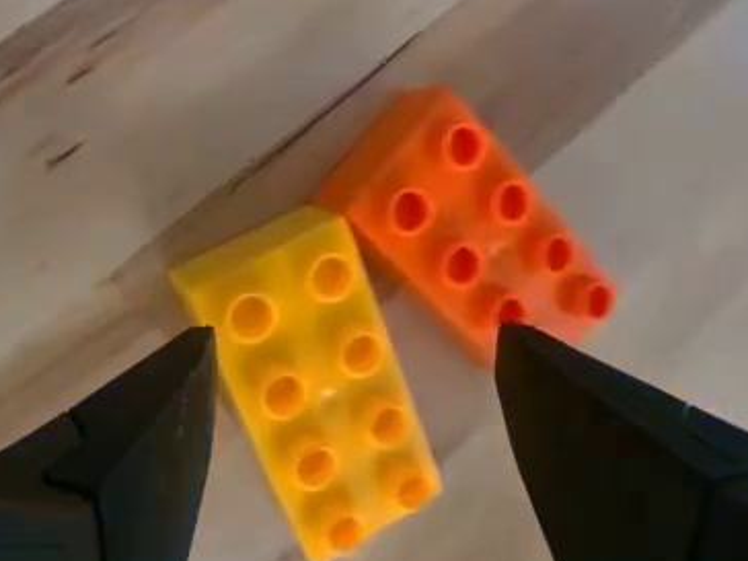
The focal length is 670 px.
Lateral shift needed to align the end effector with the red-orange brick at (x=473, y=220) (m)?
That's 0.024 m right.
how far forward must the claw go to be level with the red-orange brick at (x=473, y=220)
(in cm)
Approx. 3.0 cm.
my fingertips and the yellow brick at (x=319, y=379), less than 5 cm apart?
yes
